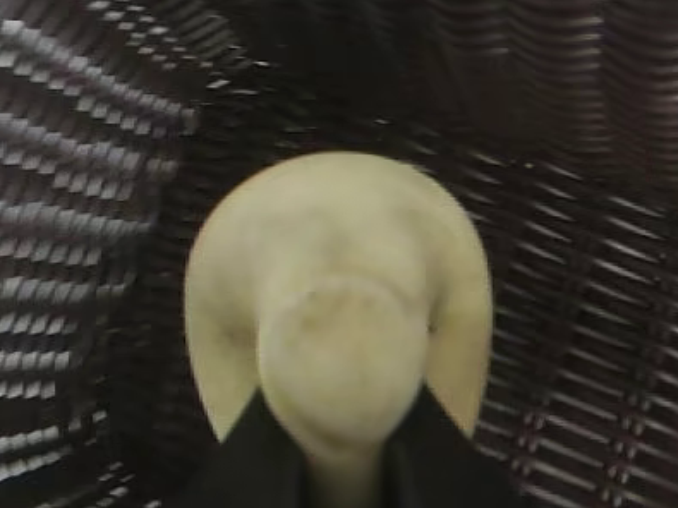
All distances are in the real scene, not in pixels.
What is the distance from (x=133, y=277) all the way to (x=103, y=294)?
10 millimetres

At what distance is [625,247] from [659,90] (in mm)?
62

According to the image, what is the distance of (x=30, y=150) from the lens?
241 millimetres

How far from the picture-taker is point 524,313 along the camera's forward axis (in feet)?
0.761

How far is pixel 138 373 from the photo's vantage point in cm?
26.7

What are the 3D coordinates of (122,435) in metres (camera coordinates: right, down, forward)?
(-0.064, 0.053, 0.265)

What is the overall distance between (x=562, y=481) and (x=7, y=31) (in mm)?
180

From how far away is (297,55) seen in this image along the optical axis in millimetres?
250

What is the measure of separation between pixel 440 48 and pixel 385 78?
34 millimetres

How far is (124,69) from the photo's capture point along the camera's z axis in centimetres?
25.7

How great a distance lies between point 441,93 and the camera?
0.228 metres

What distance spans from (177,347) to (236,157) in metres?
0.060

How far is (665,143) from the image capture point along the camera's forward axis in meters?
0.197

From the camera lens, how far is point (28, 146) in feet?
0.789

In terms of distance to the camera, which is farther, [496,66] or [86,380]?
[86,380]

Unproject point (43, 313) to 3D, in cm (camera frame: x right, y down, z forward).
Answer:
(-8.7, 1.7, 25.9)

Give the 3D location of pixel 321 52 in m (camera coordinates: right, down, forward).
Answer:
(-0.005, -0.056, 0.240)

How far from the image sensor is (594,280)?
229mm

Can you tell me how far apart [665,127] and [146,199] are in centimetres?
15.5
